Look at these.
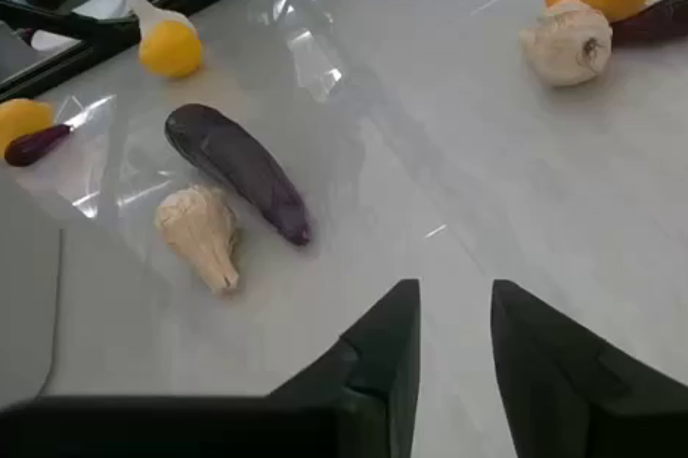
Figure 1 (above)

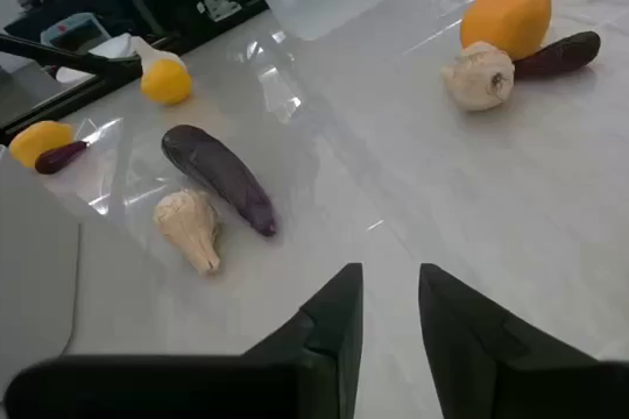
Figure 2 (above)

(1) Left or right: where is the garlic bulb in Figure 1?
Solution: right
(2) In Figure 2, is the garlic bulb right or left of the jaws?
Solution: right
